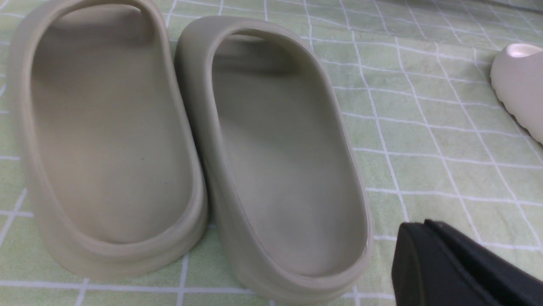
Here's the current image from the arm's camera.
beige slide pixel ... 272,161
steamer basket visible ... False.
